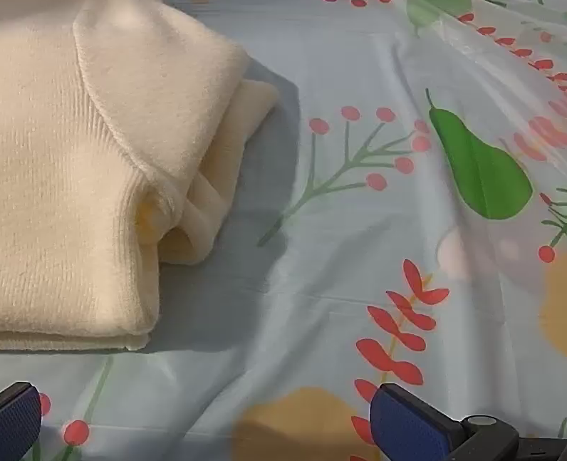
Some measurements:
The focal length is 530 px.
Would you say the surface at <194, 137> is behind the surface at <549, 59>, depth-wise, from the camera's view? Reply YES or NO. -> NO
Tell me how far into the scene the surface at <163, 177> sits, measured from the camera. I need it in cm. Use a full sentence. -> The distance between the camera and the surface at <163, 177> comes out to 20.1 cm.
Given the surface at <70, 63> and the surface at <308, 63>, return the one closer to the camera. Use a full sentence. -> Checking the surface at <70, 63> against the surface at <308, 63>, the one with less depth is the surface at <70, 63>.
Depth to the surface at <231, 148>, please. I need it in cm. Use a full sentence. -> From where the picture was taken, the surface at <231, 148> is about 25.6 cm away.
